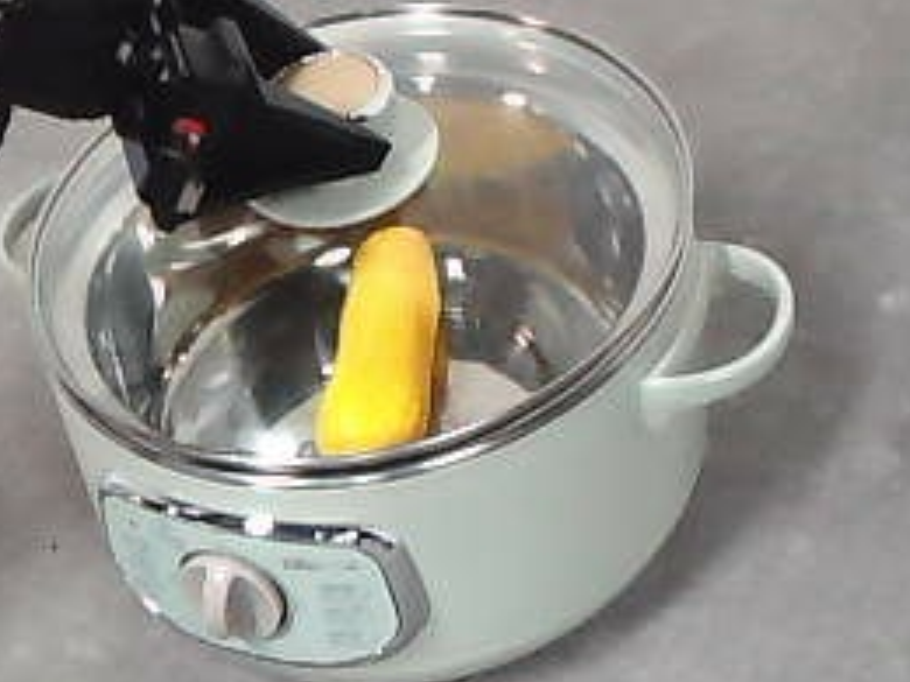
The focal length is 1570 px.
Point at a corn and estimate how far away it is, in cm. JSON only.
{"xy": [383, 344], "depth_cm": 60.2}
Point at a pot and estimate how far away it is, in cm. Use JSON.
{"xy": [393, 501], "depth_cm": 49.9}
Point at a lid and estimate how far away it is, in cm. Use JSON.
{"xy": [533, 187], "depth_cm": 60.2}
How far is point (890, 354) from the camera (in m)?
0.652
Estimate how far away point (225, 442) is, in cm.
65.6
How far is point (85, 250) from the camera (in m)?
0.609
